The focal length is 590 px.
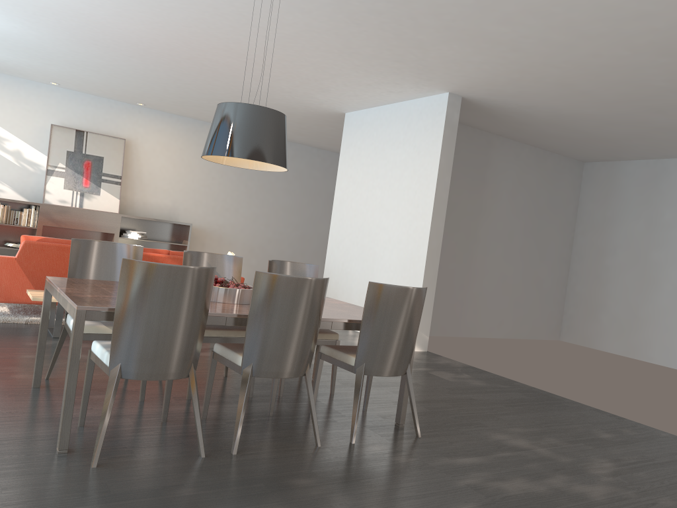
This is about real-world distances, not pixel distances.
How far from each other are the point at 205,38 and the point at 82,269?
3.29m

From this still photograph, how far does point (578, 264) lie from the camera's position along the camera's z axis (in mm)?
10146

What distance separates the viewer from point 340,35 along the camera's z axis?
5.62 meters

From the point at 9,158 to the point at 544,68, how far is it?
8.34 metres

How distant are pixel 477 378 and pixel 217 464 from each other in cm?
363

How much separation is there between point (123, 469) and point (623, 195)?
9.11 m

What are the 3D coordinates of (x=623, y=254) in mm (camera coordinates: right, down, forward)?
(4615, 99, 9483)

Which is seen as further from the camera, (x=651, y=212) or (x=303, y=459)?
(x=651, y=212)

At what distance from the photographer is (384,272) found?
7.71 meters

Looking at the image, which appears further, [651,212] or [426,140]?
[651,212]

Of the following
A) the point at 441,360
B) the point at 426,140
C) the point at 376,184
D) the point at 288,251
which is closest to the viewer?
the point at 441,360

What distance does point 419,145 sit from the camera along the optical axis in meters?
7.40

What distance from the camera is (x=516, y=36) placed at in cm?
505

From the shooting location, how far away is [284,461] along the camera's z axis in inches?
121

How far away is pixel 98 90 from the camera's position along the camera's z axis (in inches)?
382

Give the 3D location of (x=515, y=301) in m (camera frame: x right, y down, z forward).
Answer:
(2.89, 0.87, 9.58)

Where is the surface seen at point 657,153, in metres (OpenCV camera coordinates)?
(4.78, -1.43, 8.78)

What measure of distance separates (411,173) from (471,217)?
1.84 meters

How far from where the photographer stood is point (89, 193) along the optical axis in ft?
32.8

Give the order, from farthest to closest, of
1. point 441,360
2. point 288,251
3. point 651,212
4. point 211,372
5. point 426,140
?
point 288,251 → point 651,212 → point 426,140 → point 441,360 → point 211,372

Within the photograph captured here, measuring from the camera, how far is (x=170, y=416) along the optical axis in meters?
3.54

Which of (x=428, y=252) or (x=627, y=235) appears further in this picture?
(x=627, y=235)

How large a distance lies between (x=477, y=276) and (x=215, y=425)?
6.30 meters
